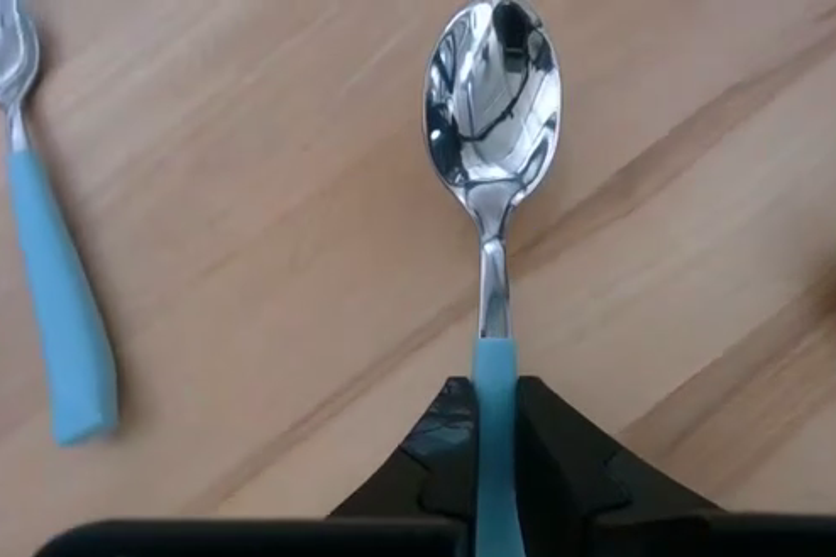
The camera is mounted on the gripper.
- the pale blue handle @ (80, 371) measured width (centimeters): 1.5
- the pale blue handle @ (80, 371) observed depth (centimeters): 13.3
